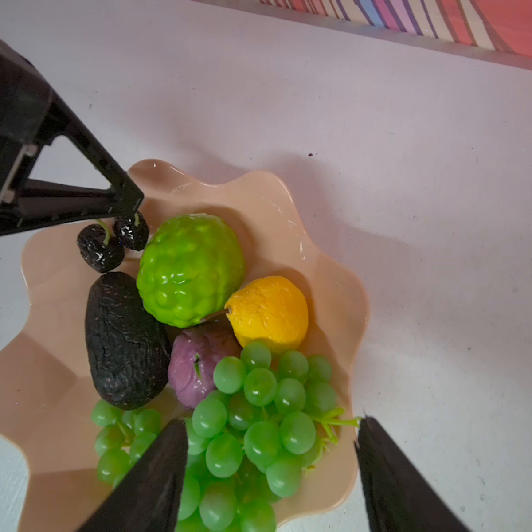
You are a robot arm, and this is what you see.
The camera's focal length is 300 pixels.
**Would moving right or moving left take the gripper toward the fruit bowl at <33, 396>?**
left

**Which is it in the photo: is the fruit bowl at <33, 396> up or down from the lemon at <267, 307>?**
down

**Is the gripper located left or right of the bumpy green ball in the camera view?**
right

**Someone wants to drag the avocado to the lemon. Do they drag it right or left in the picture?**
right

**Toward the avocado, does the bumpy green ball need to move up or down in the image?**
down

